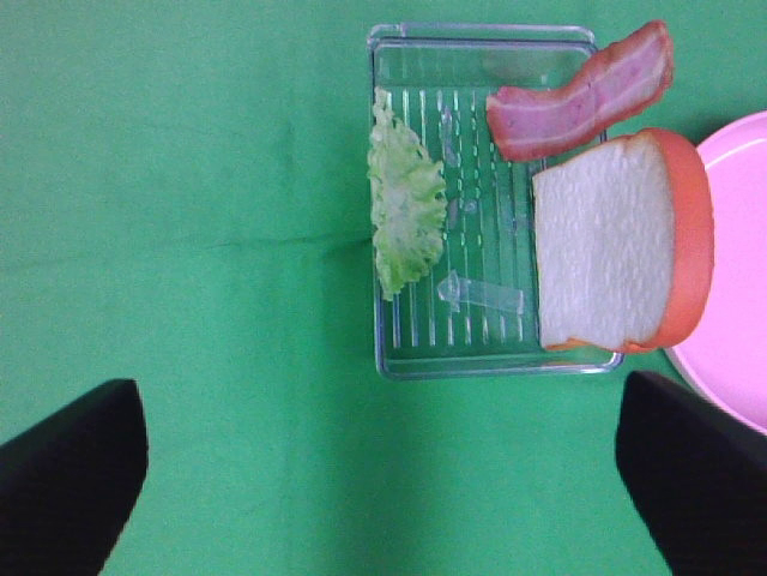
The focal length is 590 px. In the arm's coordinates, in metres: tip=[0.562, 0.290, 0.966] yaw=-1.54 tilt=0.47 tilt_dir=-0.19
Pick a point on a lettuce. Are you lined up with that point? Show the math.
Lettuce: at (409, 213)
Where the gripper would land: (328, 352)
Offset right in the image ~ 0.047 m
Offset up in the image ~ 0.085 m
Image right, in the arm's axes = (cos(yaw), sin(yaw)) = (cos(-1.54), sin(-1.54)) = (0.031, -1.000)
Image up, in the arm's axes = (-sin(yaw), cos(yaw)) = (1.000, 0.031)
Move = offset right * image right + offset up * image up = 0.047 * (0.031, -1.000) + 0.085 * (1.000, 0.031) = (0.086, -0.044) m
Target = tip + move = (0.562, 0.290) + (0.086, -0.044) = (0.648, 0.246) m
Distance to move = sqrt(0.086**2 + (-0.044)**2) = 0.097 m
Lined up (within 0.02 m)? 0.097 >= 0.02, so no
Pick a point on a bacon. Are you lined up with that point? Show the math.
Bacon: at (624, 78)
Where the gripper would land: (328, 352)
Offset right in the image ~ 0.149 m
Offset up in the image ~ 0.147 m
Image right, in the arm's axes = (cos(yaw), sin(yaw)) = (cos(-1.54), sin(-1.54)) = (0.031, -1.000)
Image up, in the arm's axes = (-sin(yaw), cos(yaw)) = (1.000, 0.031)
Move = offset right * image right + offset up * image up = 0.149 * (0.031, -1.000) + 0.147 * (1.000, 0.031) = (0.152, -0.144) m
Target = tip + move = (0.562, 0.290) + (0.152, -0.144) = (0.714, 0.146) m
Distance to move = sqrt(0.152**2 + (-0.144)**2) = 0.209 m
Lined up (within 0.02 m)? 0.209 >= 0.02, so no
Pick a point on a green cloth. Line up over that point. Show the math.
Green cloth: at (185, 192)
Where the gripper would land: (328, 352)
Offset right in the image ~ -0.087 m
Offset up in the image ~ 0.094 m
Image right, in the arm's axes = (cos(yaw), sin(yaw)) = (cos(-1.54), sin(-1.54)) = (0.031, -1.000)
Image up, in the arm's axes = (-sin(yaw), cos(yaw)) = (1.000, 0.031)
Move = offset right * image right + offset up * image up = -0.087 * (0.031, -1.000) + 0.094 * (1.000, 0.031) = (0.091, 0.090) m
Target = tip + move = (0.562, 0.290) + (0.091, 0.090) = (0.653, 0.380) m
Distance to move = sqrt(0.091**2 + 0.090**2) = 0.128 m
Already lined up (within 0.02 m)? 0.128 >= 0.02, so no
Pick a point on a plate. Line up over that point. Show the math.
Plate: at (720, 360)
Where the gripper would land: (328, 352)
Offset right in the image ~ 0.242 m
Offset up in the image ~ -0.002 m
Image right, in the arm's axes = (cos(yaw), sin(yaw)) = (cos(-1.54), sin(-1.54)) = (0.031, -1.000)
Image up, in the arm's axes = (-sin(yaw), cos(yaw)) = (1.000, 0.031)
Move = offset right * image right + offset up * image up = 0.242 * (0.031, -1.000) + (-0.002) * (1.000, 0.031) = (0.006, -0.242) m
Target = tip + move = (0.562, 0.290) + (0.006, -0.242) = (0.568, 0.048) m
Distance to move = sqrt(0.006**2 + (-0.242)**2) = 0.242 m
Already lined up (within 0.02 m)? 0.242 >= 0.02, so no
